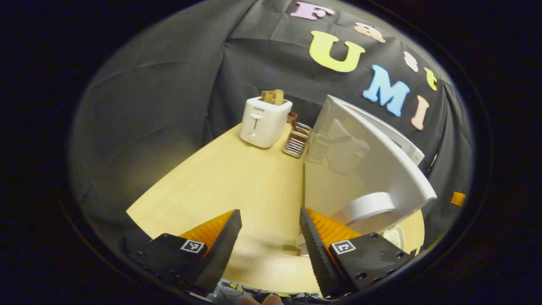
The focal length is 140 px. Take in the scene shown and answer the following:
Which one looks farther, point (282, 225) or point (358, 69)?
point (358, 69)

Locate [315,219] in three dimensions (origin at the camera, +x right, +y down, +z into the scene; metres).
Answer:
(0.042, 0.070, 0.112)

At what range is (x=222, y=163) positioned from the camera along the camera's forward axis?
0.381 metres

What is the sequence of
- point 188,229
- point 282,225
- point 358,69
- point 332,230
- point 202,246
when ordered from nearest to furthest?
point 202,246, point 332,230, point 188,229, point 282,225, point 358,69

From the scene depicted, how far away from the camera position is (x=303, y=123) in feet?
2.728

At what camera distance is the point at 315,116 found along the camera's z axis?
0.796m

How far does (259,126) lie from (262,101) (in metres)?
0.103

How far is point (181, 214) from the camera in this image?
213 mm

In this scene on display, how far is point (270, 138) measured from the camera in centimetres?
47.4

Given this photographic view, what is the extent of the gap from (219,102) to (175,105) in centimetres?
33.8

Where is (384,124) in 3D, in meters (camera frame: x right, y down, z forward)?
(0.358, -0.110, 0.307)

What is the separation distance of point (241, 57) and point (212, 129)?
60.9cm

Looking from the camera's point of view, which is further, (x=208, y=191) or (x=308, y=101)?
(x=308, y=101)

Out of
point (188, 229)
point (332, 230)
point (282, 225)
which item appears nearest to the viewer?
point (332, 230)

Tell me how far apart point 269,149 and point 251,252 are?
0.392m

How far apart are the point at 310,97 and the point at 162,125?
33.18 inches

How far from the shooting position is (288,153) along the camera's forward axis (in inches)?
19.57

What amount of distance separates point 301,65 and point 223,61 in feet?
1.604

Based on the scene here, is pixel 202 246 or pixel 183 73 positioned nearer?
pixel 202 246

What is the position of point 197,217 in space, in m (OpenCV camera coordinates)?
(-0.155, 0.147, 0.222)

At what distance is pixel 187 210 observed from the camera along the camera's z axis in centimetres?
22.7

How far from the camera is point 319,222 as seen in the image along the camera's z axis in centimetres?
10.5

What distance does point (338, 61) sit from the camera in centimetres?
54.7
